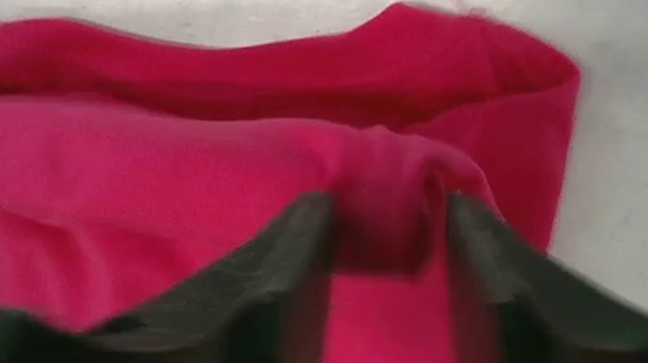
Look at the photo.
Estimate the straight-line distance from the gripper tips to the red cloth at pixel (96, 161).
8.2 centimetres
